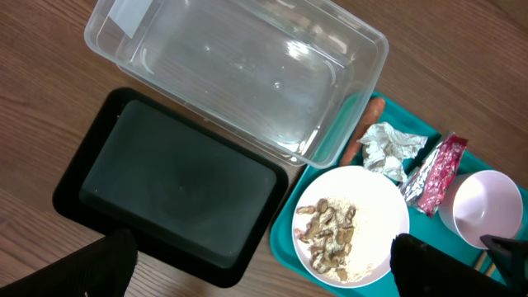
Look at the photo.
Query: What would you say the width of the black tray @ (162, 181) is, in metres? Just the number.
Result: 0.195
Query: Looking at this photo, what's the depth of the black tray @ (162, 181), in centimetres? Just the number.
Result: 38.8
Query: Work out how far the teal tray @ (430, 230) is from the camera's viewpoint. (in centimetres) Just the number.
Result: 44.2
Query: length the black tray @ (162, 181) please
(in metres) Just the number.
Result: 0.287
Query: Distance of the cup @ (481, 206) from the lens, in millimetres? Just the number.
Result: 442
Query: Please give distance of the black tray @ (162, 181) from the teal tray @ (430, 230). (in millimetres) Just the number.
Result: 436
